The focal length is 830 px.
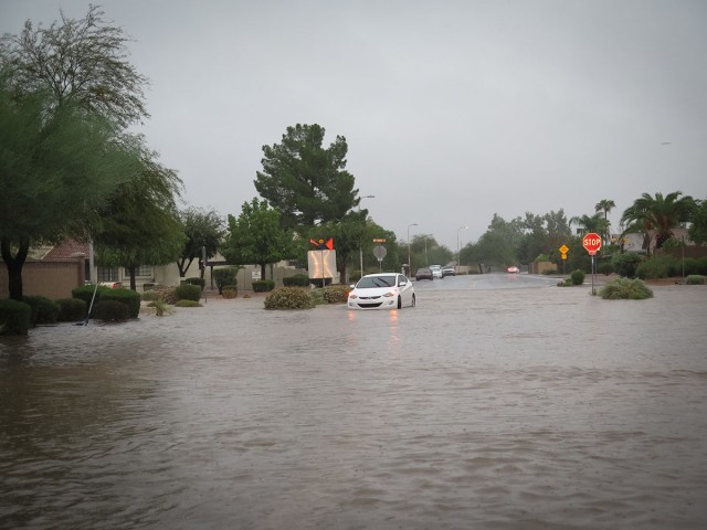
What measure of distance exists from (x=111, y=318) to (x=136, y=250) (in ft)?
8.71

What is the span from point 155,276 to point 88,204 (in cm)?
5306

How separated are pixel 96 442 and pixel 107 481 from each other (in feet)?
5.81

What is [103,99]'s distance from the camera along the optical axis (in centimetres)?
2659

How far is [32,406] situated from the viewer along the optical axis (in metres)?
10.8

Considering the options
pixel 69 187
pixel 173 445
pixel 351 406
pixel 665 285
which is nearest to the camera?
pixel 173 445

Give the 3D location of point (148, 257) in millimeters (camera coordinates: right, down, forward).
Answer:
(-13966, -489, 56531)

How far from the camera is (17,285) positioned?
1015 inches

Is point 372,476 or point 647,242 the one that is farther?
point 647,242

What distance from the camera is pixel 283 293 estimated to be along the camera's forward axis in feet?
119

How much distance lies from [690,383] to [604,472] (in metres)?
5.38

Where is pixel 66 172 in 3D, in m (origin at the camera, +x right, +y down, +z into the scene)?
(-5.81, -1.87, 16.81)

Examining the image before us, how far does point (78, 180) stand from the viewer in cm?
1741

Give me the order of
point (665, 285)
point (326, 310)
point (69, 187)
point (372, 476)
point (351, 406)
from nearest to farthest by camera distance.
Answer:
point (372, 476), point (351, 406), point (69, 187), point (326, 310), point (665, 285)

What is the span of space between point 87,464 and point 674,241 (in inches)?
2437

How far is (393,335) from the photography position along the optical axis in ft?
67.1

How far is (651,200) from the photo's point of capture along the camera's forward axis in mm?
70938

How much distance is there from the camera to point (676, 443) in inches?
297

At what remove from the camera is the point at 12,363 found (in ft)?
52.8

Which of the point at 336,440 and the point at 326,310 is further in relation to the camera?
the point at 326,310

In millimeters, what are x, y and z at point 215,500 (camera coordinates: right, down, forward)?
(-992, 1700, 5980)

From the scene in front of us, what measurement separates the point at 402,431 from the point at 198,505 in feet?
9.86

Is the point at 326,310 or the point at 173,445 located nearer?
the point at 173,445
